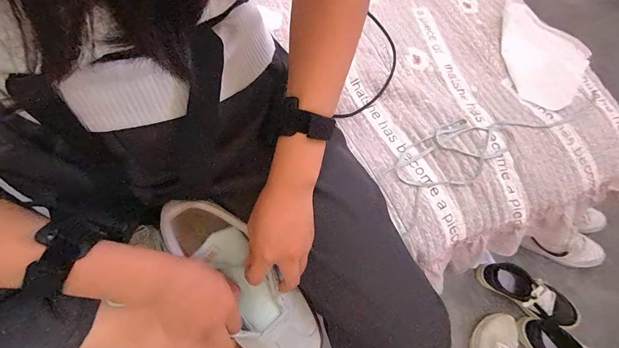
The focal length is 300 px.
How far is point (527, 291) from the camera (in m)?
0.729
